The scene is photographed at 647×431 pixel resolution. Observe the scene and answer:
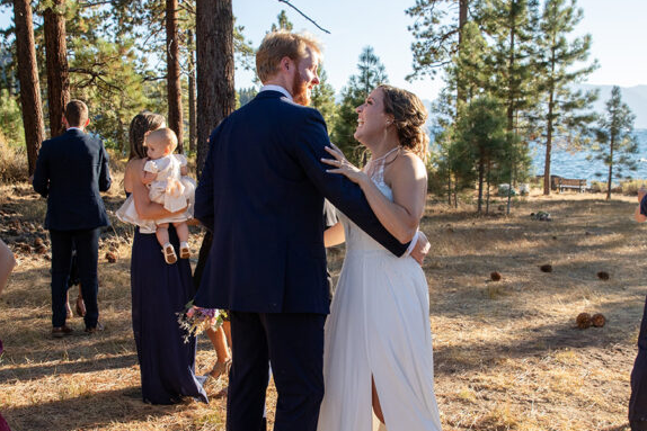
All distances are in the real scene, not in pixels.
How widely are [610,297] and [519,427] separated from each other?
4752 mm

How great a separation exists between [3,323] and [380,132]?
5455 mm

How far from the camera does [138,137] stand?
16.3ft

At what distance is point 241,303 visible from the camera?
114 inches

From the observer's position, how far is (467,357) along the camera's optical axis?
6.15 metres

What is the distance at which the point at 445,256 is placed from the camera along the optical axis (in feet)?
38.2

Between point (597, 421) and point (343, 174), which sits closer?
point (343, 174)

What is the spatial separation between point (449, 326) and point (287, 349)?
15.0 ft

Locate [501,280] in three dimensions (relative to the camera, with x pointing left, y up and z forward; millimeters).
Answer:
(-2436, -904, 9617)

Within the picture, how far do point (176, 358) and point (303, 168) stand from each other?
253 cm

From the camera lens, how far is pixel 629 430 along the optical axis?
454cm

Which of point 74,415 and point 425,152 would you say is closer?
point 425,152

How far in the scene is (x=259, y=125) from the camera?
9.58 feet

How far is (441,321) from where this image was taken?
7.43 m

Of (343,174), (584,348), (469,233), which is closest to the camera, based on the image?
(343,174)

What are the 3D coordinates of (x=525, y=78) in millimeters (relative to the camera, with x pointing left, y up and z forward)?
(-6900, 4698, 24076)

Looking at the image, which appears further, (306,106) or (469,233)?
(469,233)

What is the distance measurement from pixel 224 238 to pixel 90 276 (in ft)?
13.2

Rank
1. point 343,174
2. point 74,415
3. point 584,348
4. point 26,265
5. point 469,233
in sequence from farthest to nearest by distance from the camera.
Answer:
point 469,233, point 26,265, point 584,348, point 74,415, point 343,174

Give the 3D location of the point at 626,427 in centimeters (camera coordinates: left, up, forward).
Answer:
(-199, -140, 461)

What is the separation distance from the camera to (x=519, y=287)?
9230 millimetres

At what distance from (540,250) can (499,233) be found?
2.08 m

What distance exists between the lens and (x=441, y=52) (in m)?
26.7
